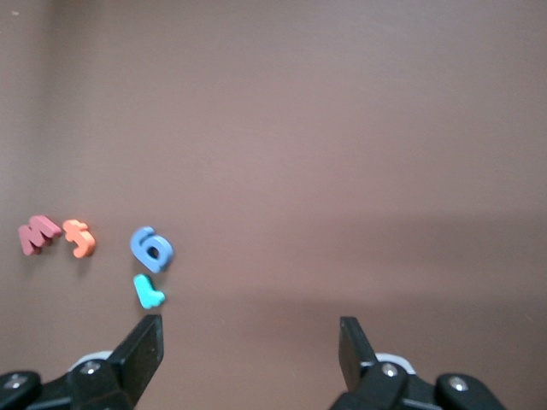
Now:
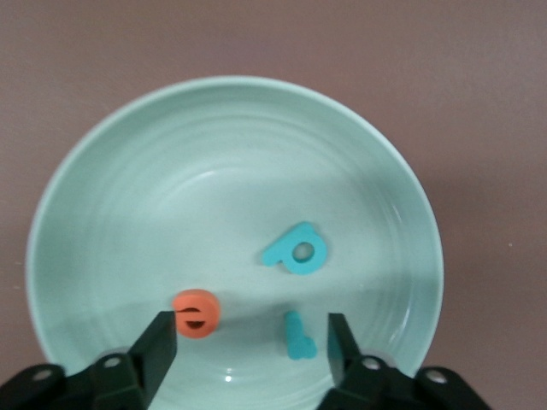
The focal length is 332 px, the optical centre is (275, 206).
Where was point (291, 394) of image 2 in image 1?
out of view
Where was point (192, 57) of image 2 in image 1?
out of view
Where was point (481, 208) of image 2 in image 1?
out of view
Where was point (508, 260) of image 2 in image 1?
out of view
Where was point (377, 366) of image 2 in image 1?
on the gripper
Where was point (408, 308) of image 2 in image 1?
out of view
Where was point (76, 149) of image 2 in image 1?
out of view
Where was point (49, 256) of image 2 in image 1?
out of view
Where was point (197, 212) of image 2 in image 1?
out of view
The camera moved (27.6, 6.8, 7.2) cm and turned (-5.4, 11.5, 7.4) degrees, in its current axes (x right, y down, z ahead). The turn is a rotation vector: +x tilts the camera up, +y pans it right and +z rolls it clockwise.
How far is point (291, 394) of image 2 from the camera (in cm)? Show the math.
In image 1: out of view, so can't triangulate
Estimated depth: about 19.1 cm
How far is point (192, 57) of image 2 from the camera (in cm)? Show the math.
In image 1: out of view, so can't triangulate
Estimated depth: about 16.9 cm
